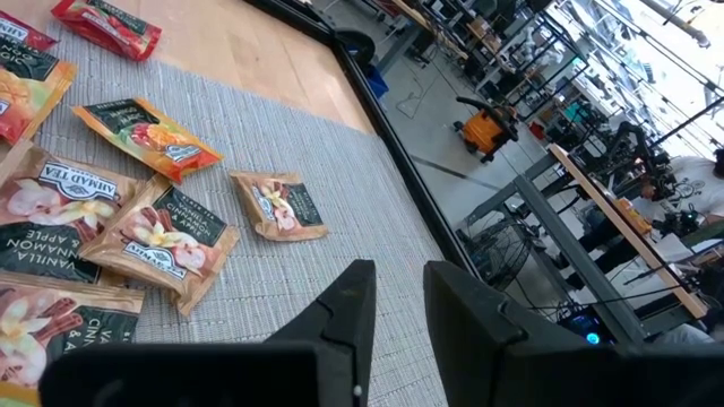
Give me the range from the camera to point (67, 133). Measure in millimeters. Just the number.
215
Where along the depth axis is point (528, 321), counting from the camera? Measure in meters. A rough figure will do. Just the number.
0.07
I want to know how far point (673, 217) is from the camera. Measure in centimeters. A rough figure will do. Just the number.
210
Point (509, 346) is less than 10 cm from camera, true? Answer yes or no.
Yes.
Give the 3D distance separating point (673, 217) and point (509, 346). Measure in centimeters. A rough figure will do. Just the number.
271
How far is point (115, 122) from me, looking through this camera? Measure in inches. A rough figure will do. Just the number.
9
